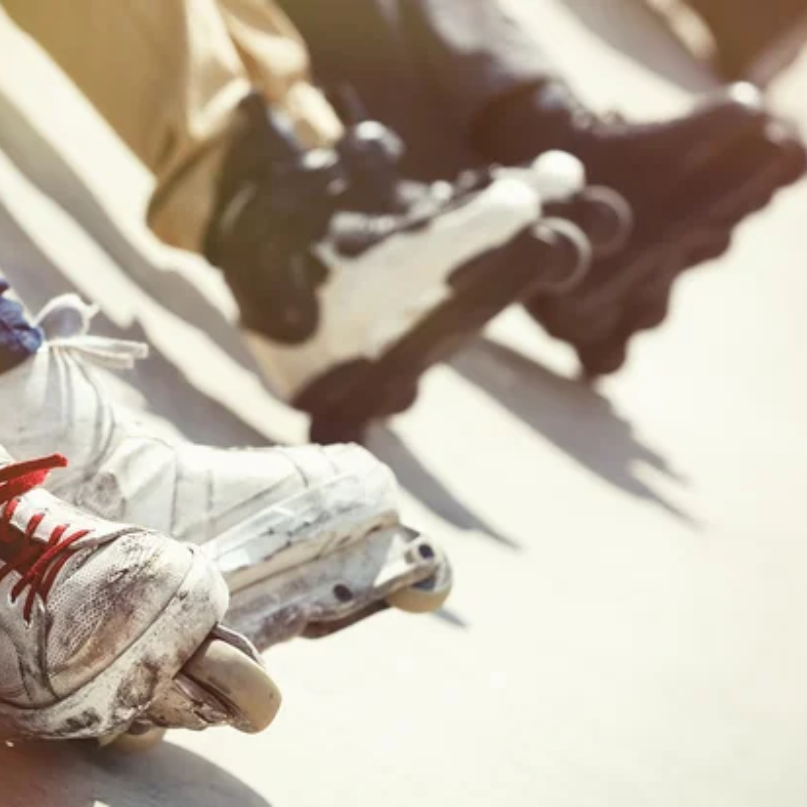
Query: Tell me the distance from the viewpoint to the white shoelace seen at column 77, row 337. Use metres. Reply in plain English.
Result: That's 1.306m.
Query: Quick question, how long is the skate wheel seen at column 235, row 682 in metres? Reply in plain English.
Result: My estimate is 0.053m.
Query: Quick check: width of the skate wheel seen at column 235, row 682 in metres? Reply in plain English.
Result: Roughly 0.027m.
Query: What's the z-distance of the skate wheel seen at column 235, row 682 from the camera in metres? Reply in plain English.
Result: It's 1.061m away.
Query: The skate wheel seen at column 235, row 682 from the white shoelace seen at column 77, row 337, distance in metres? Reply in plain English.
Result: That's roughly 0.328m.
